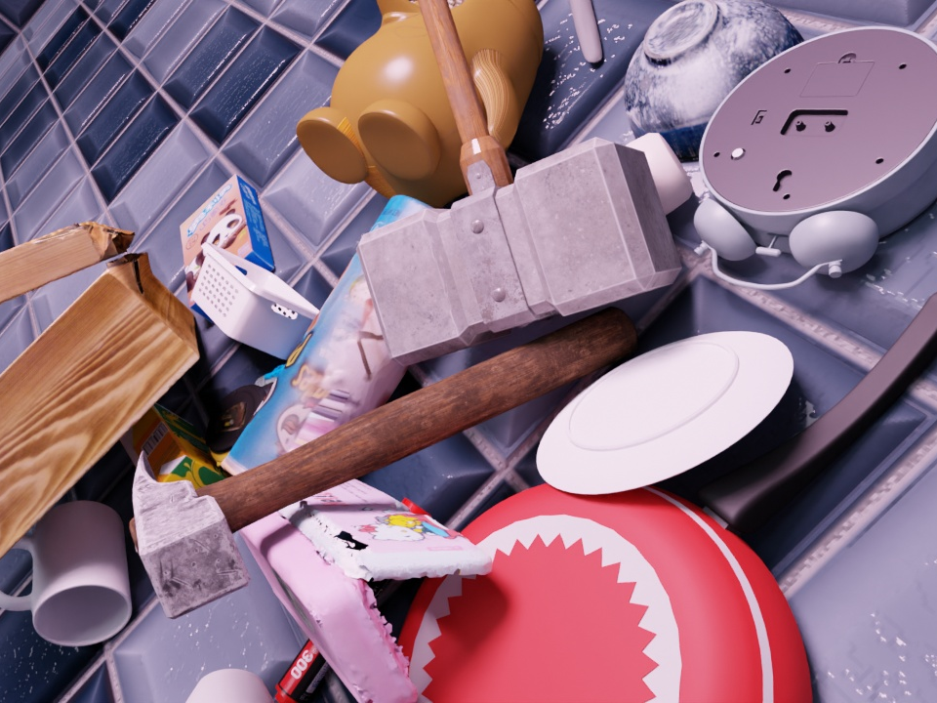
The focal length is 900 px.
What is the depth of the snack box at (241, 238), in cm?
89.8
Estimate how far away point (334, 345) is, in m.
0.592
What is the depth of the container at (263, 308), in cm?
76.8
